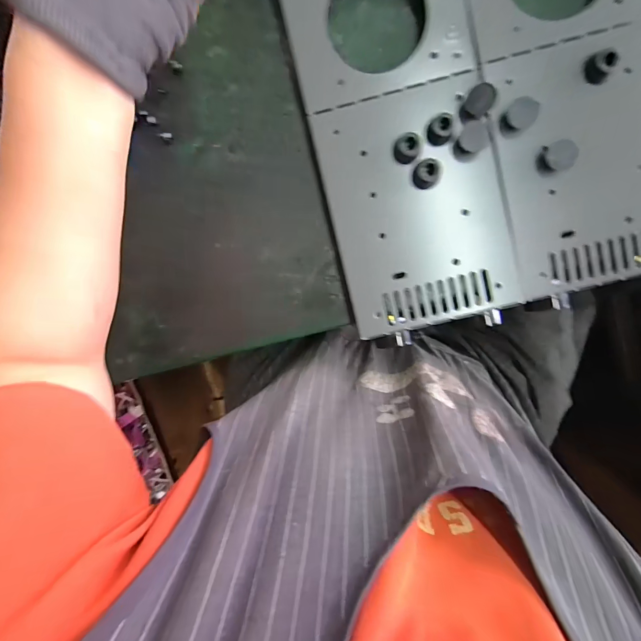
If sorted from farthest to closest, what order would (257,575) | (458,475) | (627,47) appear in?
(627,47)
(458,475)
(257,575)

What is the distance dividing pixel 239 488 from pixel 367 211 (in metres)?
0.24

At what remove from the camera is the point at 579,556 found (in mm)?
203

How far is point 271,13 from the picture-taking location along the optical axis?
0.31m

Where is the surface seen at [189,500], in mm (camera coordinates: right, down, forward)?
(-73, 100, 190)

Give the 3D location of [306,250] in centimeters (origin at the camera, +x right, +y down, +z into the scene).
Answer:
(-1.3, -6.7, 32.5)

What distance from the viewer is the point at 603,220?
0.970 feet

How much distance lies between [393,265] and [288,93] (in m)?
0.18

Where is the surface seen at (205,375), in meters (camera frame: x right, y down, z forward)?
(-0.224, 0.107, 0.668)

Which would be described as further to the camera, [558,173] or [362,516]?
[558,173]

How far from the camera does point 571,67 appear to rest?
0.925 ft

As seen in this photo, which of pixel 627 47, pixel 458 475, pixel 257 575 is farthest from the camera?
pixel 627 47

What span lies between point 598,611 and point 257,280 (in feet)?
1.06

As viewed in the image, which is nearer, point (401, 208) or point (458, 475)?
point (458, 475)

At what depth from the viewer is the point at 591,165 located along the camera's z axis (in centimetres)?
28.9

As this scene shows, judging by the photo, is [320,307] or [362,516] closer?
[362,516]

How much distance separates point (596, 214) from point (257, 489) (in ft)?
1.14

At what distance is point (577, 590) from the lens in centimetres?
18.6

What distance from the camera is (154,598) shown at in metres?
0.15

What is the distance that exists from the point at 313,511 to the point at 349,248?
21.1cm

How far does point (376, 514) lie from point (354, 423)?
75mm

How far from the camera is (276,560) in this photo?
169 millimetres

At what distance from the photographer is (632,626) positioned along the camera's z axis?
0.18 m
